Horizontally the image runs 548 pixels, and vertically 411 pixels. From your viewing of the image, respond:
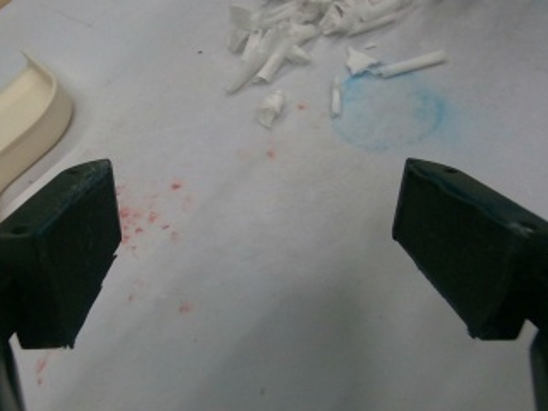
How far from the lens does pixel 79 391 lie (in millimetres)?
128

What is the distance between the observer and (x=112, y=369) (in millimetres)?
130

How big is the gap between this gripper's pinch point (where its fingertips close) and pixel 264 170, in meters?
0.06

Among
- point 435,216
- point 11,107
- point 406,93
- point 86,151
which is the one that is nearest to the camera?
point 435,216

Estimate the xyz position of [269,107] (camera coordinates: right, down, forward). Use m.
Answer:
(-0.003, -0.048, 0.181)

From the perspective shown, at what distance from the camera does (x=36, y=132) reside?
0.627 feet

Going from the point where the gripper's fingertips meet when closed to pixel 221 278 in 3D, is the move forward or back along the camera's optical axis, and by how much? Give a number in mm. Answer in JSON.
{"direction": "forward", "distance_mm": 32}

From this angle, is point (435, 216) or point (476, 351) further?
point (476, 351)

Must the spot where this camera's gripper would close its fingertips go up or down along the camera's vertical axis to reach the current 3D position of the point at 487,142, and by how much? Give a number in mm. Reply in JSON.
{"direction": "up", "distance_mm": 19}

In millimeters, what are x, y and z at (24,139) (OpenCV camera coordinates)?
(-135, -36, 188)

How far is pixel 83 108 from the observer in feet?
0.71

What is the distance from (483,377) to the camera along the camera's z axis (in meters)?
0.11

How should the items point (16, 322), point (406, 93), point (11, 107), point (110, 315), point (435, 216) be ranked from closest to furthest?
point (16, 322) < point (435, 216) < point (110, 315) < point (406, 93) < point (11, 107)

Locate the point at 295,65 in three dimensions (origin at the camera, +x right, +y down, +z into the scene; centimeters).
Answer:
(1.0, -7.2, 19.3)

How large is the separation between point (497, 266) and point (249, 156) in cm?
11.4

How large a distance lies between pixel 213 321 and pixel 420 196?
0.270 ft

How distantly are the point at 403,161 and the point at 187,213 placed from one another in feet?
0.30

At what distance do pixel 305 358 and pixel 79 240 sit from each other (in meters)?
0.08

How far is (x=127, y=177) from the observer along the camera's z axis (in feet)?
0.59

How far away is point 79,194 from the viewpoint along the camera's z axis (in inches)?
3.18

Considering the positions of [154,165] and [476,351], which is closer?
[476,351]

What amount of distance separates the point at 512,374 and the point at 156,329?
112 millimetres

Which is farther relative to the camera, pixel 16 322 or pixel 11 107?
pixel 11 107

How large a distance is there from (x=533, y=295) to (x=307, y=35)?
17.3 cm

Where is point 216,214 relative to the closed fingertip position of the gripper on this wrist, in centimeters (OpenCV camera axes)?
(-1.9, 0.9, 4.8)

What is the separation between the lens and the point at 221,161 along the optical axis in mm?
170

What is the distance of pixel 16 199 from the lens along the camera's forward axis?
7.42 inches
